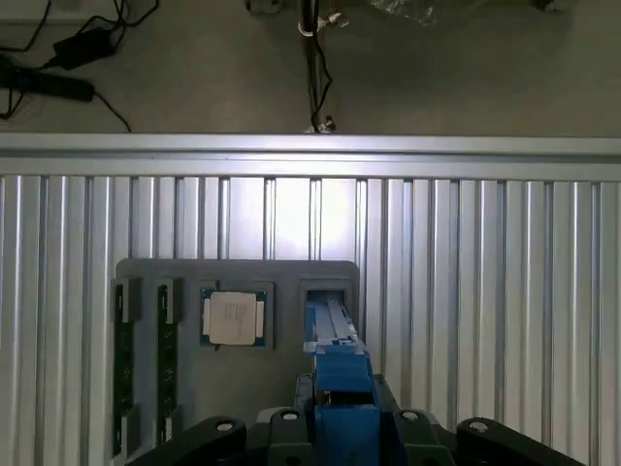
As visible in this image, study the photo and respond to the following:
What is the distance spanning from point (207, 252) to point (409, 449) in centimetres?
26.3

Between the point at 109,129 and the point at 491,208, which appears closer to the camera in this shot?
the point at 491,208

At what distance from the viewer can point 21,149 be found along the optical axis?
333mm

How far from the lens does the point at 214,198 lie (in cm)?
32.8

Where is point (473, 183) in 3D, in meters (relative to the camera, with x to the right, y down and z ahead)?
(0.140, -0.046, 0.325)

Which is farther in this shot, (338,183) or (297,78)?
(297,78)

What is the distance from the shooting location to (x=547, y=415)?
31.9cm

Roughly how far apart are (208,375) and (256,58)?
1089 mm

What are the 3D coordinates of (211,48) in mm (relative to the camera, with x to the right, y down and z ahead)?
(-307, -590, 1180)

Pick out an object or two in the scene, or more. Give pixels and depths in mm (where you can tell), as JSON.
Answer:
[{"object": "small square silver chip", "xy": [233, 317], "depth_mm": 307}, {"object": "disk", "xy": [334, 340]}, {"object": "ribbed metal table", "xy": [484, 252], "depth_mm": 323}]

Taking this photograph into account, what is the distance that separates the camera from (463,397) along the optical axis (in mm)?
320

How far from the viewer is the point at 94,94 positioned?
1.18 meters

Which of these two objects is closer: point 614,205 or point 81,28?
point 614,205

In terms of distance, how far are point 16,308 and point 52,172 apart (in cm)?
12.3

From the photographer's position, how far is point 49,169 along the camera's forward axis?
0.33 metres

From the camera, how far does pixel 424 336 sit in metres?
0.32

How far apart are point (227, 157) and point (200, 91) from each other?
3.179ft

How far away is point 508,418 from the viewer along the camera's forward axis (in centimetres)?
31.9
